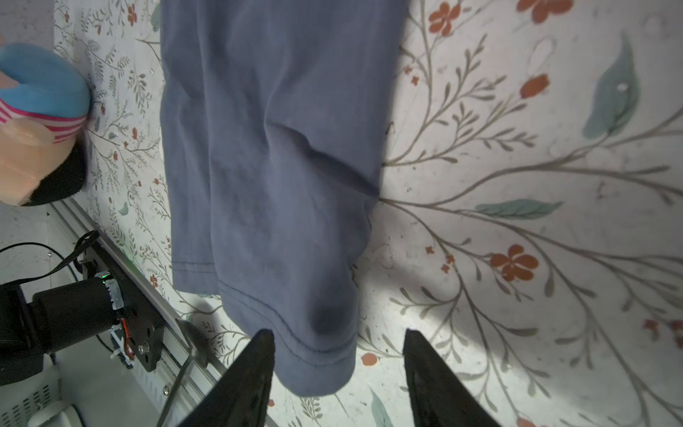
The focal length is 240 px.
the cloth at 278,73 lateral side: left
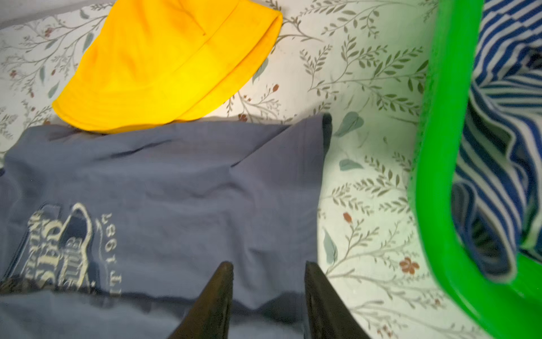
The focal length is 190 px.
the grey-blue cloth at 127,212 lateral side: left
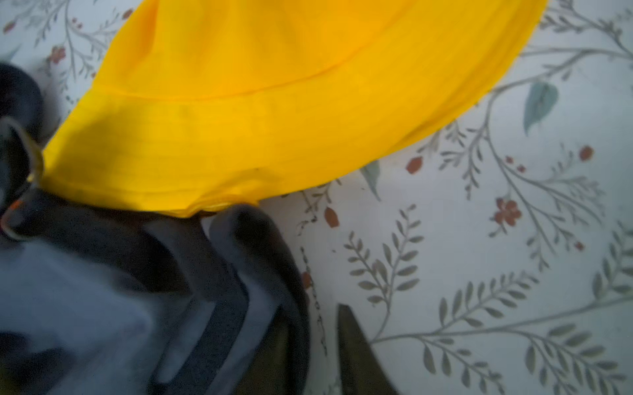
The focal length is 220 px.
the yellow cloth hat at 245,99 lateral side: left
